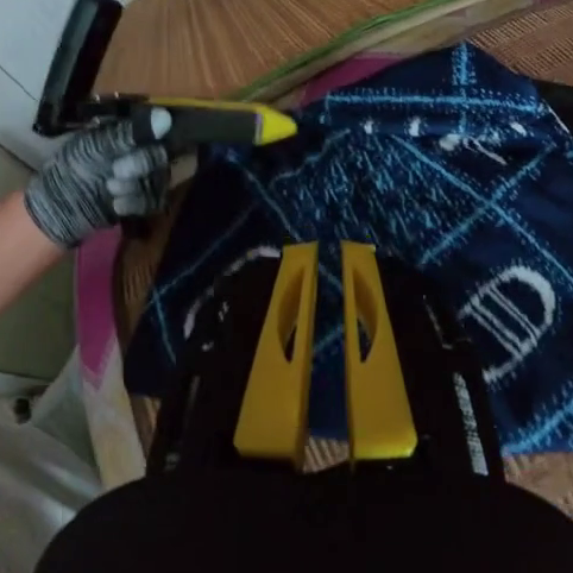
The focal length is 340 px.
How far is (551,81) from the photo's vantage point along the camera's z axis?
0.215m

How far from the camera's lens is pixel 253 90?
356mm

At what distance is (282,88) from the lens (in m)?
0.341

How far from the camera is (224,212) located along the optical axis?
0.303 m

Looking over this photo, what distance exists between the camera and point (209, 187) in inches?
12.65

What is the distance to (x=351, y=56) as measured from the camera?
0.324 meters

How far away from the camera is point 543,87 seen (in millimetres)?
213

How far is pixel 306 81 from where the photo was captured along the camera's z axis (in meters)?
0.337
